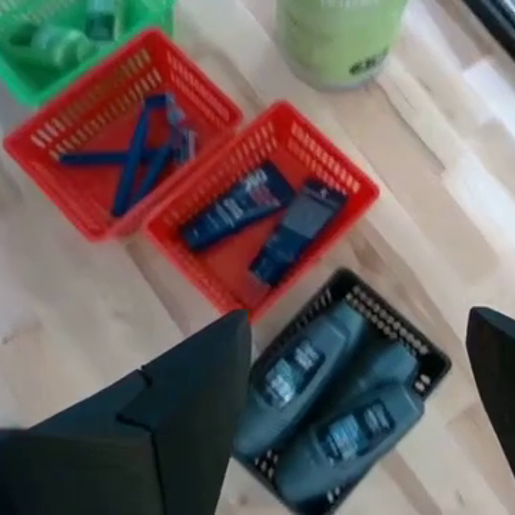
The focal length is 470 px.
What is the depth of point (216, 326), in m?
0.095
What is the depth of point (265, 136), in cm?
39.3
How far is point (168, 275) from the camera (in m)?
0.397
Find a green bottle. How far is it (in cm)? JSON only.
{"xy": [335, 33], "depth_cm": 35.5}
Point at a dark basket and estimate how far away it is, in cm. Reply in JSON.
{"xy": [345, 286], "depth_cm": 36.3}
